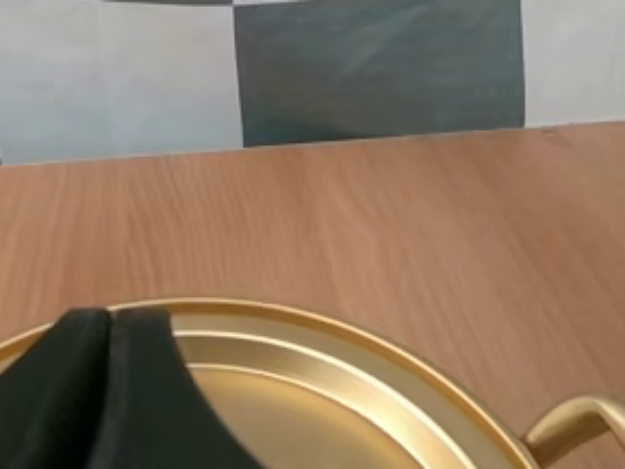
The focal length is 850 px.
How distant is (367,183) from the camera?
432 mm

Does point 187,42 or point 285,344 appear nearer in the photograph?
point 285,344

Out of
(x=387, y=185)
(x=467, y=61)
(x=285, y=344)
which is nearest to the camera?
(x=285, y=344)

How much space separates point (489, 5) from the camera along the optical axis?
0.46 metres

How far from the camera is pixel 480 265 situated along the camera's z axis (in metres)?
0.38

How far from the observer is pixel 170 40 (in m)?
0.44

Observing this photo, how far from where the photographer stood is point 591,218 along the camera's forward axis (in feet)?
1.33

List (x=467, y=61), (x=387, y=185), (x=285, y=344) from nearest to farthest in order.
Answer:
(x=285, y=344) → (x=387, y=185) → (x=467, y=61)

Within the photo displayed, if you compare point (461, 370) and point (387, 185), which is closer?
point (461, 370)

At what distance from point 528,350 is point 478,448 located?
13.8 centimetres

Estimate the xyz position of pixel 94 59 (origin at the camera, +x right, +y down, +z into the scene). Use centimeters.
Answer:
(-12.1, -9.7, 45.4)

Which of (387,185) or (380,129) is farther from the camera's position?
(380,129)

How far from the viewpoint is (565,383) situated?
32.3cm

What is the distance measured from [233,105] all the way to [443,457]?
29.3 centimetres

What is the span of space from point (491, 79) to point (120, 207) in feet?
0.70

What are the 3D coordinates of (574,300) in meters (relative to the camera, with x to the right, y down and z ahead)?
(0.104, 0.025, 0.361)

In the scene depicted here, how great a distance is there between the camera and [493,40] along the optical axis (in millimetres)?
464

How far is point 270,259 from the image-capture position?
0.38m

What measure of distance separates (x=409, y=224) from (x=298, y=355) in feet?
0.59

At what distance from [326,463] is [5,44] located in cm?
33.7

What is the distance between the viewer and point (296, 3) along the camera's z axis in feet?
1.44

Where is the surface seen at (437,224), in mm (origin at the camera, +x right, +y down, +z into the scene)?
(57, -5, 403)

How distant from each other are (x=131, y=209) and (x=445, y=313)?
0.522ft
